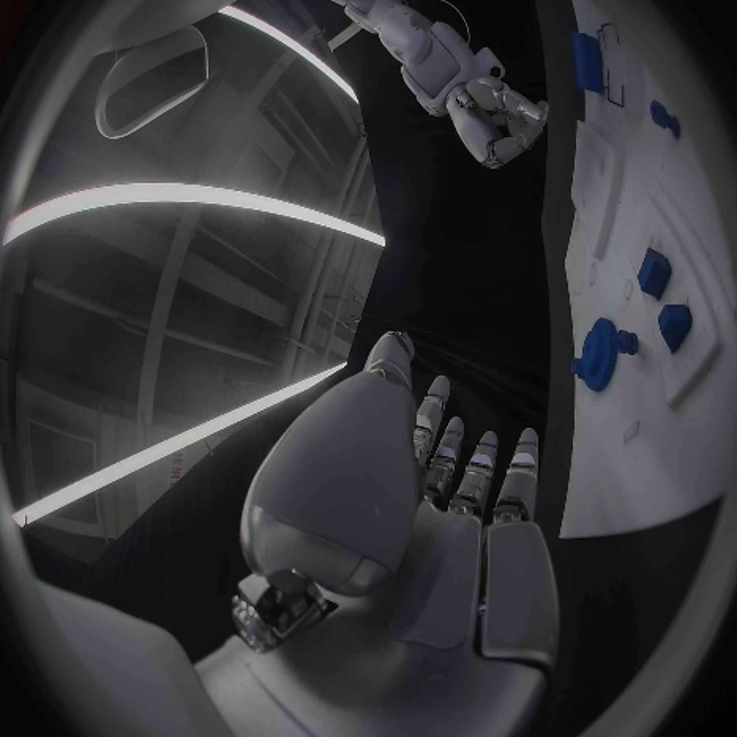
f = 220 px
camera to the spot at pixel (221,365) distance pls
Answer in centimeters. Approx. 200.8 cm
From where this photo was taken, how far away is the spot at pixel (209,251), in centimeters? Approx. 163.5 cm
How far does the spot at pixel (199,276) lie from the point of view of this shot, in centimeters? Approx. 156.0 cm
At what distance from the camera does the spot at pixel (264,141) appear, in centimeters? Approx. 172.4 cm
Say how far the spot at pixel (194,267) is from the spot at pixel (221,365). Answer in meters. Approx. 0.875 m
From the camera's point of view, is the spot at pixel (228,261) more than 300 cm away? No
